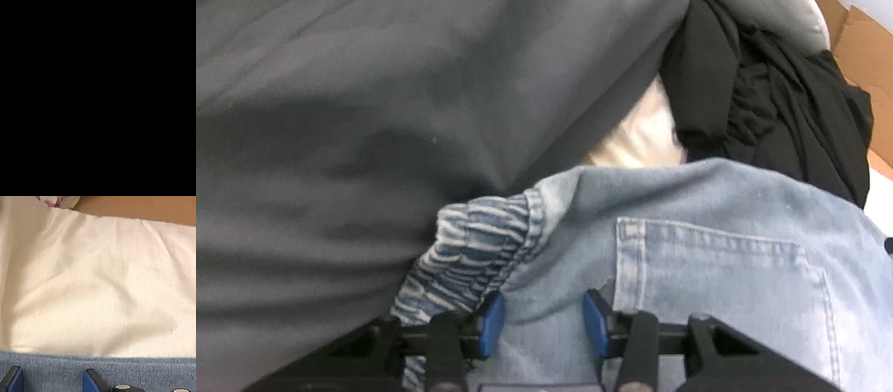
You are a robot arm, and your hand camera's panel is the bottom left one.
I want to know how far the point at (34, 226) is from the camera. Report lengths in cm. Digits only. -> 20.4
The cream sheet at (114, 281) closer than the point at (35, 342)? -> No
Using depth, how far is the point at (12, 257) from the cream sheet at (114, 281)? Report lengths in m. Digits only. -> 0.074
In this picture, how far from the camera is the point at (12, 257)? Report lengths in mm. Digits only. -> 180
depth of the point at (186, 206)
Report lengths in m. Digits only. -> 0.273
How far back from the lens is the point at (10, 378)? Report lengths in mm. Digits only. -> 104
